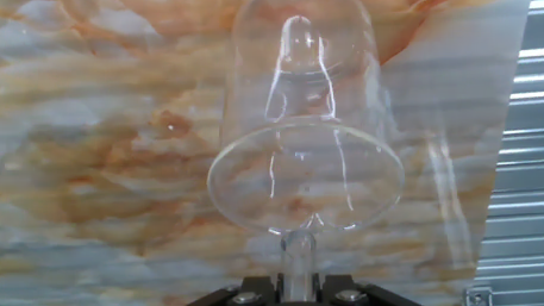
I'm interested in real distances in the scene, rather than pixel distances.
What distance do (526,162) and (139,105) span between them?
1.009ft

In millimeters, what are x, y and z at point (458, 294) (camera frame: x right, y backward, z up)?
(218, -621, -165)

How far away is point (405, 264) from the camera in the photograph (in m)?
0.568

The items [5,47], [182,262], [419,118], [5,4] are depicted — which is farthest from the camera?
[182,262]

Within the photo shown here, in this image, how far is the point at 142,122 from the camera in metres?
0.402

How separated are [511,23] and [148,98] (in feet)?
0.804

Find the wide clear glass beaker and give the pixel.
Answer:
(304, 117)

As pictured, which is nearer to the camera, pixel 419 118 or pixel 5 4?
pixel 5 4

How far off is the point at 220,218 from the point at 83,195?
4.68 inches

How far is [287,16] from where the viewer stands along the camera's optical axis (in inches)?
12.61

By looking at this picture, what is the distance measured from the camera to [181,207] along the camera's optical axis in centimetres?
48.9

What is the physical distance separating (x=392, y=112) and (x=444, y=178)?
0.099 m

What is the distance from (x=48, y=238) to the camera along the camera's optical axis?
0.535 metres

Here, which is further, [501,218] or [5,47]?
[501,218]

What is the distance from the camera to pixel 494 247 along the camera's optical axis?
53.7 cm

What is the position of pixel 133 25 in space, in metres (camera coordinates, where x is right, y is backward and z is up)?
(-0.084, -0.334, 0.078)

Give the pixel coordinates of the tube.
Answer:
(298,255)

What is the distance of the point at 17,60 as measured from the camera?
1.177ft

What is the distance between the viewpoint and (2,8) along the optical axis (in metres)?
0.328
